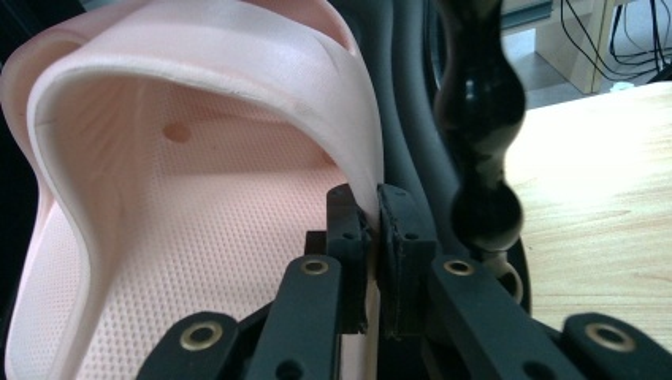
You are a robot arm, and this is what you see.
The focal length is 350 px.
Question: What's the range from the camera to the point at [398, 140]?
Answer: The point at [398, 140] sits about 7.0 inches away.

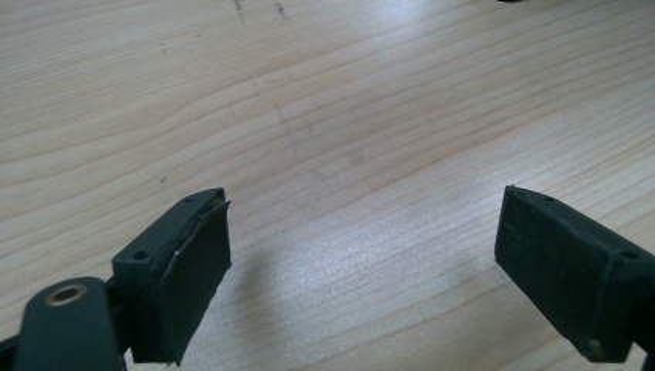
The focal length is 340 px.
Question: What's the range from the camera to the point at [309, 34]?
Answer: The point at [309, 34] sits about 6.7 inches away.

